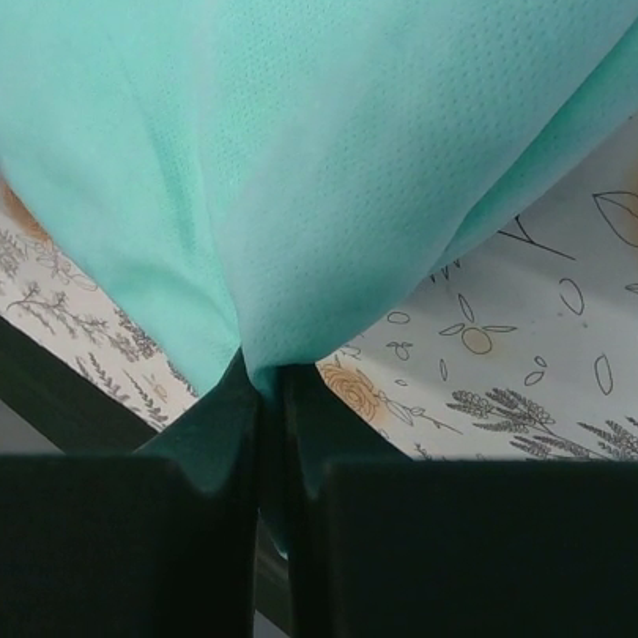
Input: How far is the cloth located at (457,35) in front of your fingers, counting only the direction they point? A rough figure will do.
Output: 1in
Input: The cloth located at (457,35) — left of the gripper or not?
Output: no
